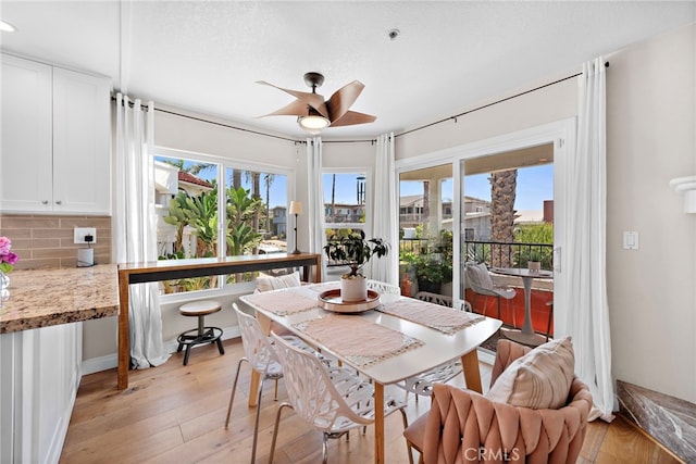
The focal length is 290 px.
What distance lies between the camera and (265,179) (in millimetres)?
3764

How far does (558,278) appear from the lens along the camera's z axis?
92.7 inches

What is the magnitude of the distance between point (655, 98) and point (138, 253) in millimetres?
4113

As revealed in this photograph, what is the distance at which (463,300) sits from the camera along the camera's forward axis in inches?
120

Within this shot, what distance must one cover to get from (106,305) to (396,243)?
118 inches

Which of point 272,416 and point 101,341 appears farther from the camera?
point 101,341

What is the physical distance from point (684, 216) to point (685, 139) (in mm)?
470

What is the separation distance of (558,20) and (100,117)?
129 inches

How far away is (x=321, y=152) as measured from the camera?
383cm

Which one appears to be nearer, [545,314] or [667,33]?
[667,33]

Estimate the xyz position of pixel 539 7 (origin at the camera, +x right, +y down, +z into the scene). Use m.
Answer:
(1.05, -1.23, 1.61)

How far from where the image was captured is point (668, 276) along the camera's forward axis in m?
1.86

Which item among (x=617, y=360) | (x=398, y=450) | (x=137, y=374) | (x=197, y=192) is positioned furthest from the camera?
(x=197, y=192)

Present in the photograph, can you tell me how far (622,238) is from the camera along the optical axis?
2027 millimetres

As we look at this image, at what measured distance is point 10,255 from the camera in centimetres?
134

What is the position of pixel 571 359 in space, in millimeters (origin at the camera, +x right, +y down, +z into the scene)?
(765, 436, 1008)

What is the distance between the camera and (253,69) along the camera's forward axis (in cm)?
224

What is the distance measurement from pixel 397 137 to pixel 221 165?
6.97 feet

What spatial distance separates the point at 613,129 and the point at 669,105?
0.27 metres

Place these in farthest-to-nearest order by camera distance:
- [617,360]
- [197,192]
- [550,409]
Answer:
[197,192] → [617,360] → [550,409]

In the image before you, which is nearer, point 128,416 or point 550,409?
point 550,409

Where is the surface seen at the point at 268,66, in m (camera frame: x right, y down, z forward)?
(-0.60, -1.24, 2.20)

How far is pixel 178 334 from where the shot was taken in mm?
3057
